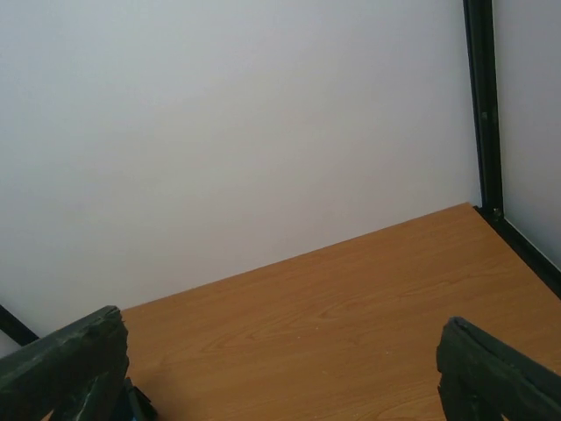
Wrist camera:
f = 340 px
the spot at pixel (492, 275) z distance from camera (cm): 55
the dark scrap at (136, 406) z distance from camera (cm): 51
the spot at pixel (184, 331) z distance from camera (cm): 72
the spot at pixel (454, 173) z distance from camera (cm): 70
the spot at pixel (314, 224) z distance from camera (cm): 77
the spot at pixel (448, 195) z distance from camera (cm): 73
